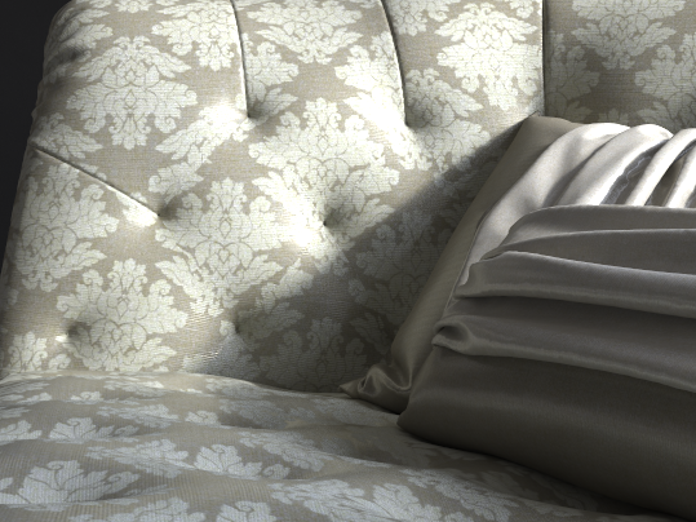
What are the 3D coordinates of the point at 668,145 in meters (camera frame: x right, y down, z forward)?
(0.34, -0.12, 1.21)

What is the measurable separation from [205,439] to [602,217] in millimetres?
392

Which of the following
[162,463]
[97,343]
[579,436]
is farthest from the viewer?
[97,343]

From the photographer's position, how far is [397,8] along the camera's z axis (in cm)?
160

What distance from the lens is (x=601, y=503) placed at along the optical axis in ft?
2.77

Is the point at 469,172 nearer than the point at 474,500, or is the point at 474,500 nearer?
the point at 474,500

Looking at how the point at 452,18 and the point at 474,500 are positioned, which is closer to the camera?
the point at 474,500

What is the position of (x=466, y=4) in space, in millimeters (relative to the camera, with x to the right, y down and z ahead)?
(168, -363, 1598)

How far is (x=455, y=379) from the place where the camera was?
3.07 feet

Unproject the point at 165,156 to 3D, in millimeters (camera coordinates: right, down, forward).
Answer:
(-233, -133, 1471)

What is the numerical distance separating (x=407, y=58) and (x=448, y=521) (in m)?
0.94

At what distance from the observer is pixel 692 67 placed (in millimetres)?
1457

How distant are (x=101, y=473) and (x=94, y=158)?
0.82 meters

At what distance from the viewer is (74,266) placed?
1.43 meters

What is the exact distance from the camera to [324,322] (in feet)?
4.84

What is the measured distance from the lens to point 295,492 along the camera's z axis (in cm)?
66

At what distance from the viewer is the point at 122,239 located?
145 cm

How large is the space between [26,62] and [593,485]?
9.03 feet

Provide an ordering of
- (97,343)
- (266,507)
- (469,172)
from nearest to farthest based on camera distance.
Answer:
(266,507)
(97,343)
(469,172)

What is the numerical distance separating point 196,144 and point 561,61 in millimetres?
506

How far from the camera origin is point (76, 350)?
4.69 feet

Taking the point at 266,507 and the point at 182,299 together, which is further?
the point at 182,299

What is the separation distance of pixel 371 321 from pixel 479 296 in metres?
0.54
